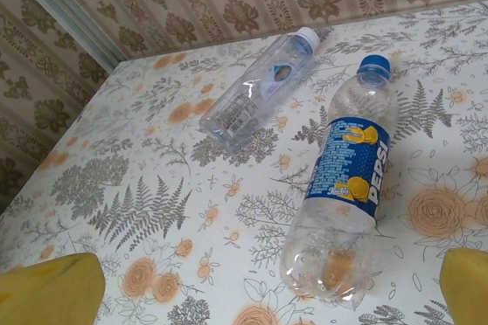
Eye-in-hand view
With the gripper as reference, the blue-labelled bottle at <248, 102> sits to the left.
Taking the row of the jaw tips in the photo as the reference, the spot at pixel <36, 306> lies below it.
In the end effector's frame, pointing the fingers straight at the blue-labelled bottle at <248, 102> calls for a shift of 2 cm to the left and 5 cm down.
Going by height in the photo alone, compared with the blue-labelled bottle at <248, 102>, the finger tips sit lower.
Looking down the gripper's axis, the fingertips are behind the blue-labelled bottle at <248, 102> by 29 cm.
